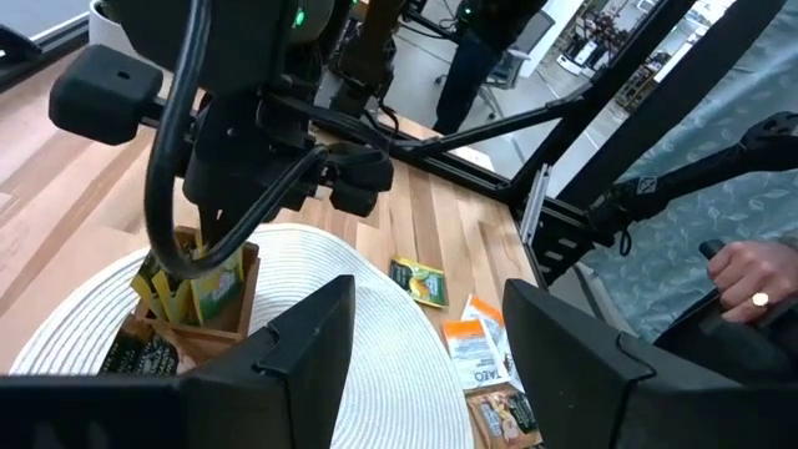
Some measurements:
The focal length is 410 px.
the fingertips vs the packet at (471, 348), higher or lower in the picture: higher
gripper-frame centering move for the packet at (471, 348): right: 71 mm; down: 240 mm
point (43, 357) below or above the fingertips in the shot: below
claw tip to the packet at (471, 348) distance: 392 mm
